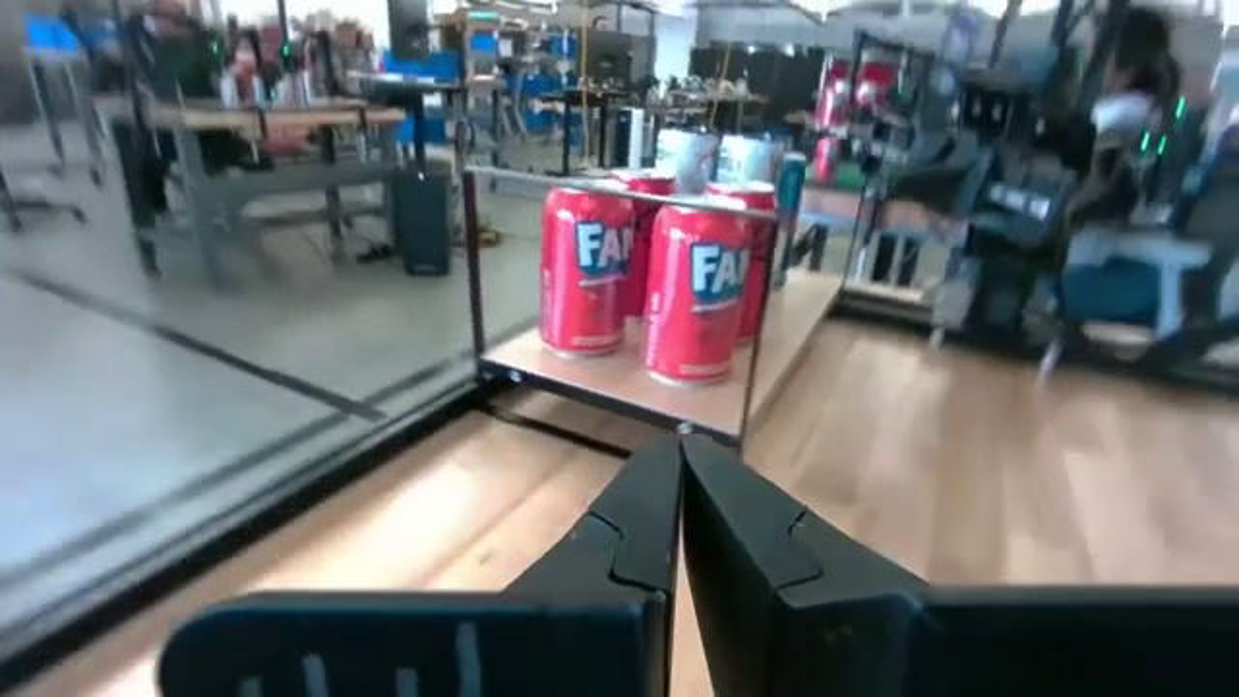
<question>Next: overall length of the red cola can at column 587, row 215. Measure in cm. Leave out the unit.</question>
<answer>11.7</answer>
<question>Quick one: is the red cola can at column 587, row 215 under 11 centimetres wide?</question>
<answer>Yep.</answer>
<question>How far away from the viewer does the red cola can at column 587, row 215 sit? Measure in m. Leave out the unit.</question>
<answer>0.424</answer>
